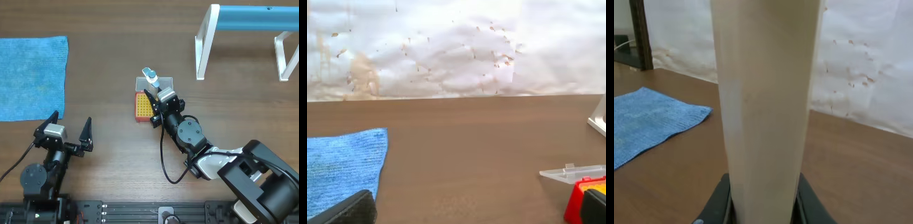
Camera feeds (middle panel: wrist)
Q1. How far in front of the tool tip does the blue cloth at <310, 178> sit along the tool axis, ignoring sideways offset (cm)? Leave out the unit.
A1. 16.9

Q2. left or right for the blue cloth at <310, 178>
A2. left

